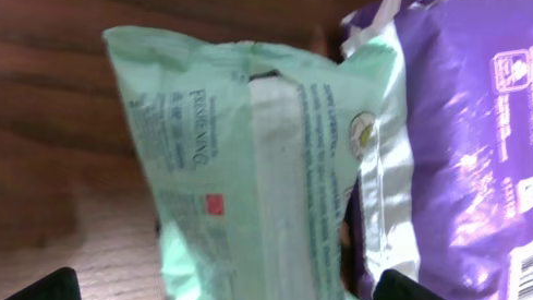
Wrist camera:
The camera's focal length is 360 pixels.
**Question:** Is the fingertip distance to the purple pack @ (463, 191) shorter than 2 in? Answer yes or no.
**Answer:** No.

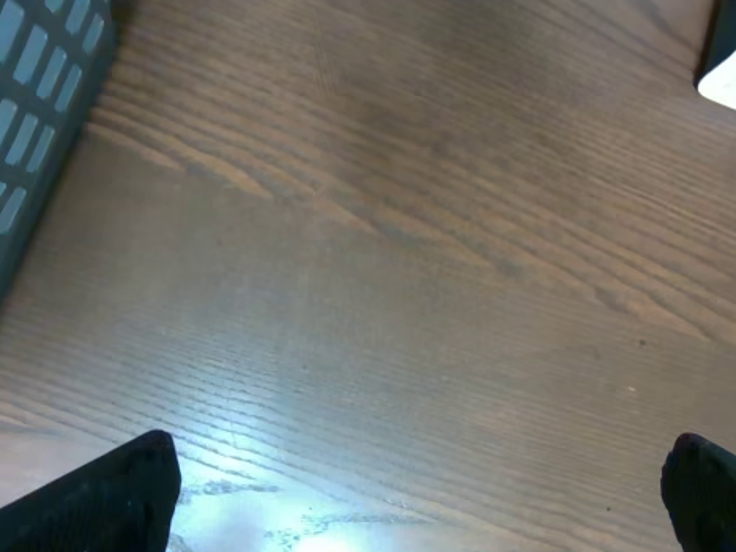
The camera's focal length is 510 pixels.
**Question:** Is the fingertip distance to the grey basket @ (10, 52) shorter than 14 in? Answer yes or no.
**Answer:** Yes.

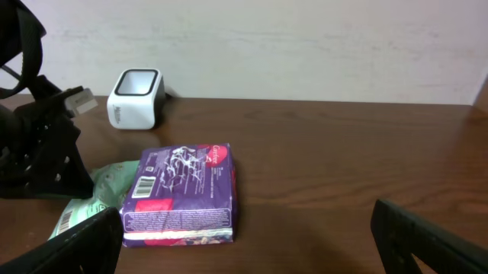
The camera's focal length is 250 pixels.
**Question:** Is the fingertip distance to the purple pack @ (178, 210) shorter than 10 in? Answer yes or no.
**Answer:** Yes.

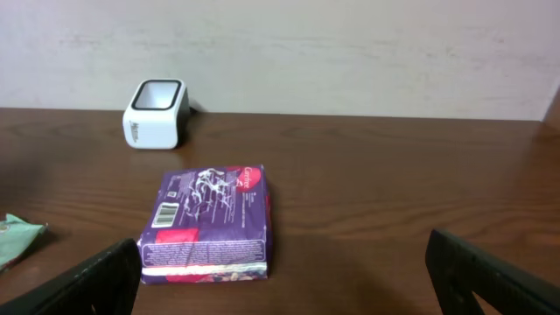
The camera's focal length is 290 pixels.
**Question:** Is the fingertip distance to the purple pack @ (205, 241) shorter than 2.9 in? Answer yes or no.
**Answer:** No.

